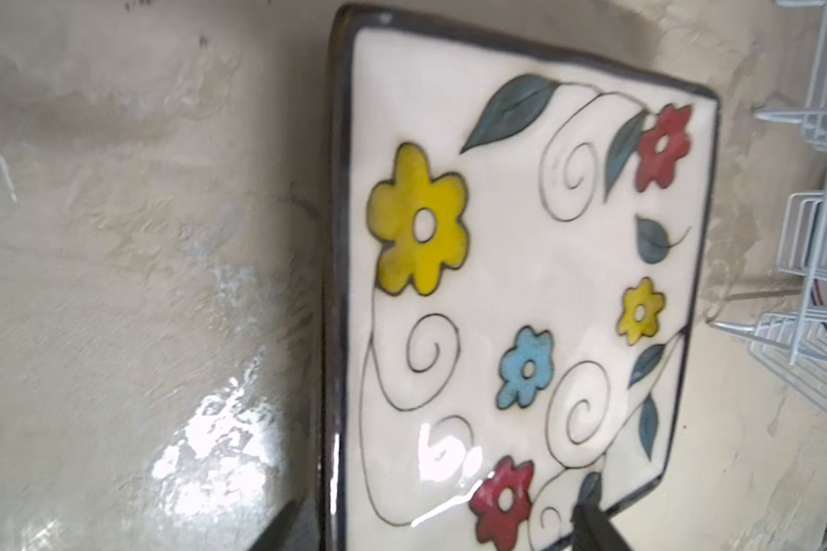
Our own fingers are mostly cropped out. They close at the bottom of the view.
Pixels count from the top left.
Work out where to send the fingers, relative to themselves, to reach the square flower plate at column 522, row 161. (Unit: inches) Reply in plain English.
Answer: The displacement from the fingertips to the square flower plate in the end-effector frame is 1.1 inches right, 1.5 inches up and 4.4 inches forward.
